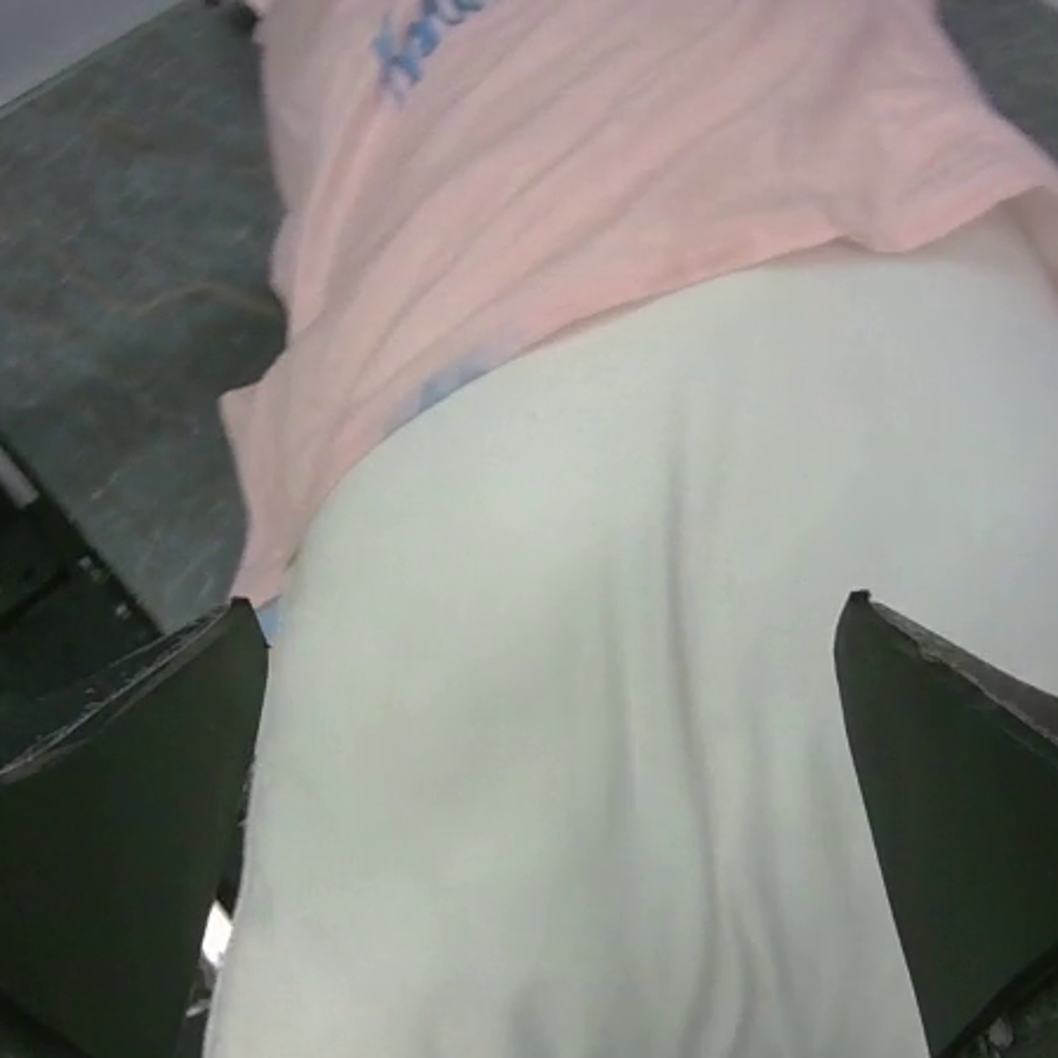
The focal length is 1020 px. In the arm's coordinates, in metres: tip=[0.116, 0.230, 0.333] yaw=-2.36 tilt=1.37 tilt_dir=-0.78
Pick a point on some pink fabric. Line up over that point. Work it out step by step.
Pink fabric: at (587, 121)
Spot straight below the gripper: (567, 791)
Gap right in the picture ≈ 0.008 m
Gap up in the picture ≈ 0.208 m
Picture right, in the arm's axes = (cos(yaw), sin(yaw)) = (cos(-2.36), sin(-2.36)) = (-0.710, -0.704)
Picture up, in the arm's axes = (-sin(yaw), cos(yaw)) = (0.704, -0.710)
Move = gap right · picture right + gap up · picture up = 0.008 · (-0.710, -0.704) + 0.208 · (0.704, -0.710) = (0.141, -0.153) m
New position = tip + move = (0.116, 0.230) + (0.141, -0.153) = (0.257, 0.077) m
Distance to move = √(0.141² + (-0.153)²) = 0.208 m
Already lined up (within 0.02 m)? 0.208 ≥ 0.02, so no
